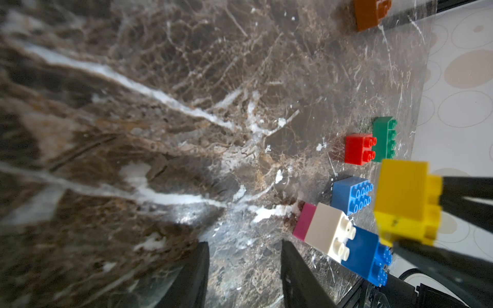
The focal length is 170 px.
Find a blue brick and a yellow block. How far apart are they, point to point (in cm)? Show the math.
Blue brick: at (370, 256), depth ≈ 13.1 cm
Yellow block: at (408, 210), depth ≈ 8.1 cm
Gap in the image plane ≈ 5.2 cm
Depth gap = 13.1 - 8.1 = 5.0 cm
Straight-line distance = √(gap in the image plane² + depth gap²) = √(5.2² + 5.0²) = 7.2 cm
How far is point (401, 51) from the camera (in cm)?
33.5
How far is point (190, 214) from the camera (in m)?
0.092
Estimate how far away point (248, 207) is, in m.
0.119
